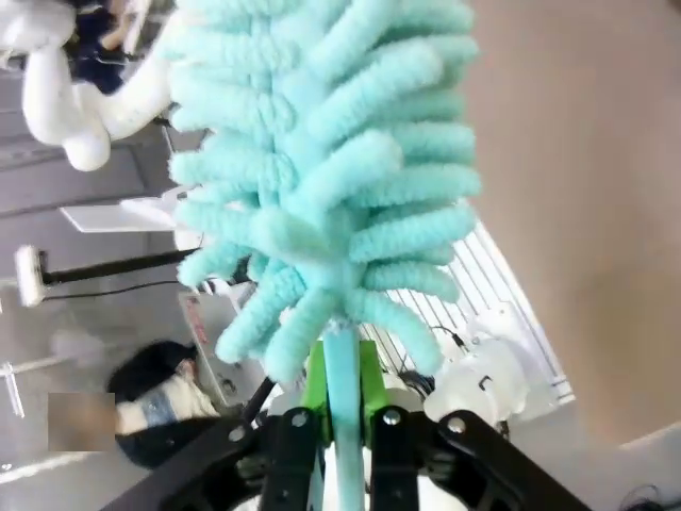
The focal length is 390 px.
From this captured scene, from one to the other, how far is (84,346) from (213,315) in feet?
5.247

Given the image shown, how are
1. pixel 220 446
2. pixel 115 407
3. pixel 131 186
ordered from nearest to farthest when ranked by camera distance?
1. pixel 220 446
2. pixel 115 407
3. pixel 131 186

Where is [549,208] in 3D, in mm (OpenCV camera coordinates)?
(290, -78, 470)

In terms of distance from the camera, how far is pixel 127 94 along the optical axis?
2.320ft

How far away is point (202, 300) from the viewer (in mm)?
1103

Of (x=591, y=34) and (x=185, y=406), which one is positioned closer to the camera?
(x=591, y=34)

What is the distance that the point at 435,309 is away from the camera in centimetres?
80.0

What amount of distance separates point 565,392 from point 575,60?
0.571 m

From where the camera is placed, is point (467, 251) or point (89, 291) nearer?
point (467, 251)

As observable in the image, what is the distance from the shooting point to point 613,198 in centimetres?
40.3

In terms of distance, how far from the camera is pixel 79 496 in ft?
4.837

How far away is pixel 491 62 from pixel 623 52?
20.1cm

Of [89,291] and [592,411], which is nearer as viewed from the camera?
[592,411]

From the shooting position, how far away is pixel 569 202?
448 mm

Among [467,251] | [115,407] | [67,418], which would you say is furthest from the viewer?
[115,407]

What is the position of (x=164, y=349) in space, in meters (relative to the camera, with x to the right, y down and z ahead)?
(-0.864, 0.420, 1.730)

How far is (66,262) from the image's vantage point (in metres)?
2.523

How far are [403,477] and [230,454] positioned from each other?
0.043 m

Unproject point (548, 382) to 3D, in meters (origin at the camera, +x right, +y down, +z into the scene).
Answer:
(0.396, 0.223, 0.627)

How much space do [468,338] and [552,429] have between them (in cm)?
28.5

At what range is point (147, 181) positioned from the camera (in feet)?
10.822

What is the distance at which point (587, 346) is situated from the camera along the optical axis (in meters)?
0.455

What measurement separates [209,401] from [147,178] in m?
2.557
